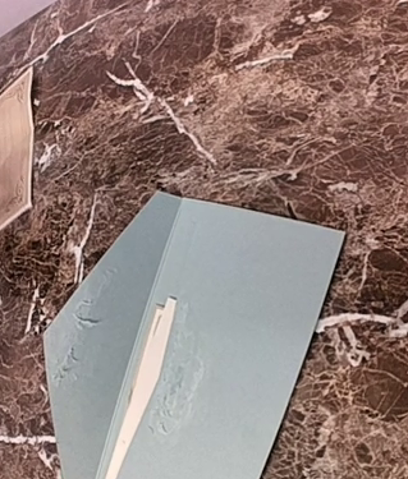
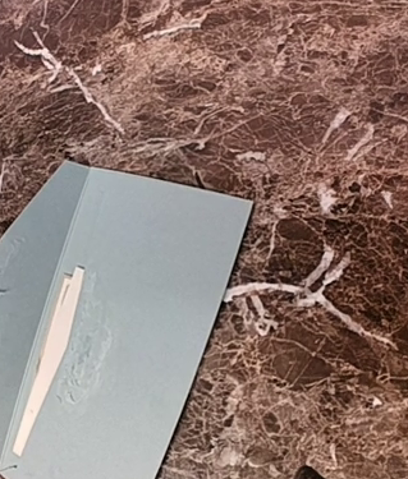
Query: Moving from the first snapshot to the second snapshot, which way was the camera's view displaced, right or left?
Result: right
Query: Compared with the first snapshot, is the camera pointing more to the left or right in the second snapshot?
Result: right
